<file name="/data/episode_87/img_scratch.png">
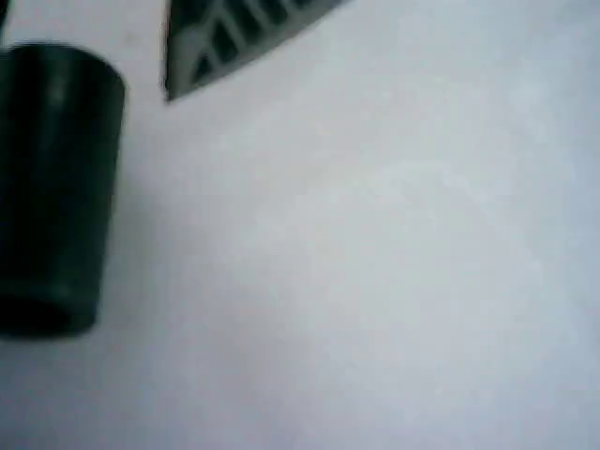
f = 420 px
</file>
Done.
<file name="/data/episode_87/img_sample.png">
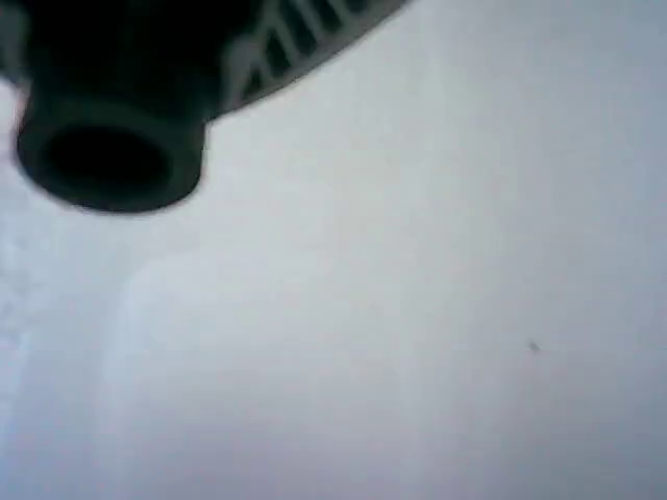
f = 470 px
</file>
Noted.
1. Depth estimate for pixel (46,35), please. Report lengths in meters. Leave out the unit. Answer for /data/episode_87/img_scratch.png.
0.143
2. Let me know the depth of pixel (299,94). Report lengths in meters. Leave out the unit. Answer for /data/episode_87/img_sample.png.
0.190
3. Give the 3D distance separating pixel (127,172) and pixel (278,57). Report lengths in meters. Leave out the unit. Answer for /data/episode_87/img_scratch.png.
0.070
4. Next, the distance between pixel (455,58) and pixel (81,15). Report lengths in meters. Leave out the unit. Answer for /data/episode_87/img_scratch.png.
0.125
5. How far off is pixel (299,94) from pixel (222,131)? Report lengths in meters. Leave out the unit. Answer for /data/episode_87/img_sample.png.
0.036
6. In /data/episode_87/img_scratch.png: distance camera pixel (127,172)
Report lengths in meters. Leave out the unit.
0.160
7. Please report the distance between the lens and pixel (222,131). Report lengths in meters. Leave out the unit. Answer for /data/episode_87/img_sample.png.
0.197
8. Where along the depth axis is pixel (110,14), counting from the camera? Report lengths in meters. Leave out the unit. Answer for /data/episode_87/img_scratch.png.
0.140
